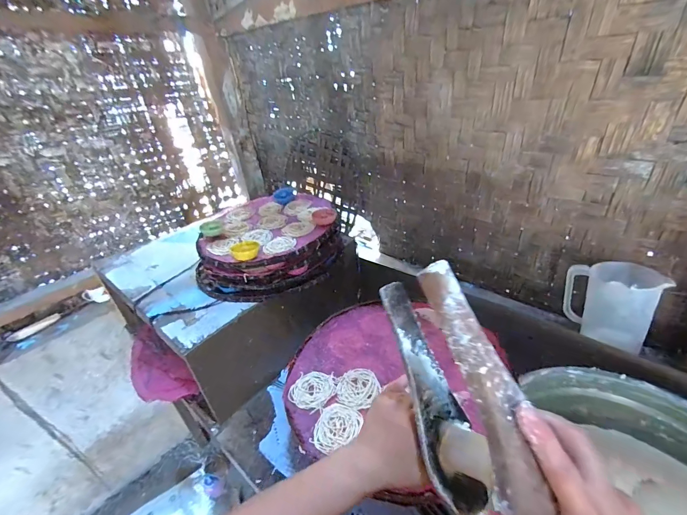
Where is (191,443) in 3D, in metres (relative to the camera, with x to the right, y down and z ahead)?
(-0.696, 0.853, 1.474)

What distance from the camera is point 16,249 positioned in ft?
3.391

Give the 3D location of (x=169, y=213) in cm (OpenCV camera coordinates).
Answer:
(-71.9, -18.2, 132.6)

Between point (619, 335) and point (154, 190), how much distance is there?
4.900 feet

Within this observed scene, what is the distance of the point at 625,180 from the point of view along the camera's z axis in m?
0.589

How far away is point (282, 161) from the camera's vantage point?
133.3 cm

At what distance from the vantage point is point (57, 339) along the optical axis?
1.036m

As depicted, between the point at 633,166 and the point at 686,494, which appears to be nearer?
the point at 686,494

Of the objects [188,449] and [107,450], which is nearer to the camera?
[107,450]

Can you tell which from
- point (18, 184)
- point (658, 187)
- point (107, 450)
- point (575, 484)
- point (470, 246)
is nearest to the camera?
point (575, 484)

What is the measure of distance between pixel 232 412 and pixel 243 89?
3.729 feet

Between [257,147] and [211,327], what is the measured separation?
93.0 centimetres

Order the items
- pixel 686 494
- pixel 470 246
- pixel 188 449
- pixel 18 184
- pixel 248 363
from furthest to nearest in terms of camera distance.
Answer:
pixel 188 449 → pixel 18 184 → pixel 470 246 → pixel 248 363 → pixel 686 494

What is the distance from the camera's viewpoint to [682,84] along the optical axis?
1.609 feet

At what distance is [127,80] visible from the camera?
3.613 ft

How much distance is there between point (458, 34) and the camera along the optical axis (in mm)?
665

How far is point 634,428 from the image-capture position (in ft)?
1.855

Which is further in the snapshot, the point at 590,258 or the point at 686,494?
the point at 590,258

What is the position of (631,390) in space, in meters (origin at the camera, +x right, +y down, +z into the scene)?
(0.496, 0.229, 0.555)

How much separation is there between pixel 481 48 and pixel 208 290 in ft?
2.598

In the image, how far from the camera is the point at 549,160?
0.651 metres

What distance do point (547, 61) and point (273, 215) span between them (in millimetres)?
680

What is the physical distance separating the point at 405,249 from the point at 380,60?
0.543 m
